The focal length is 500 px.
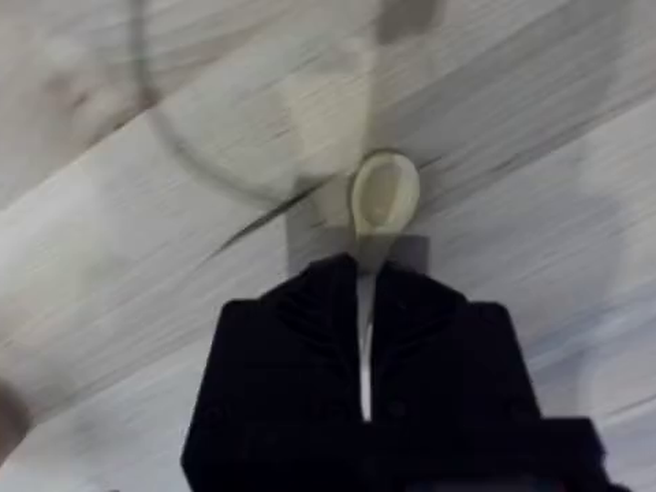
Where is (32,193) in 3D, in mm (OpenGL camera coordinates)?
(-116, 21, -204)

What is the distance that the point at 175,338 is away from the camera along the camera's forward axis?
233mm

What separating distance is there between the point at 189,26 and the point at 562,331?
196mm

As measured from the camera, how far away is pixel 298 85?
17.9cm

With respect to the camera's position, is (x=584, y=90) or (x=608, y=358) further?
(x=608, y=358)

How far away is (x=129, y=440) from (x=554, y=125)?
0.250 metres

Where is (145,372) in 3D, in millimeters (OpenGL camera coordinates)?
(-86, -60, -243)

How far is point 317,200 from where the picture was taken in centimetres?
19.8

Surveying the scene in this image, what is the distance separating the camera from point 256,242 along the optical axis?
209 millimetres

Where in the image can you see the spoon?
(384, 194)

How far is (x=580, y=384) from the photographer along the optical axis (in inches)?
9.15

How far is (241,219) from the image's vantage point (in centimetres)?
20.4

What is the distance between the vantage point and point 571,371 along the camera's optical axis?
229 millimetres

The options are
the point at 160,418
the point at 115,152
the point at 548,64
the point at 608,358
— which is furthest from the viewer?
the point at 160,418

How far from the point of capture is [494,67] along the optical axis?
172mm

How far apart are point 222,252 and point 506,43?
13.5 centimetres

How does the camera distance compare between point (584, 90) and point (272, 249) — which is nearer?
point (584, 90)

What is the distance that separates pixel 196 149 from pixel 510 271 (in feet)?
0.448
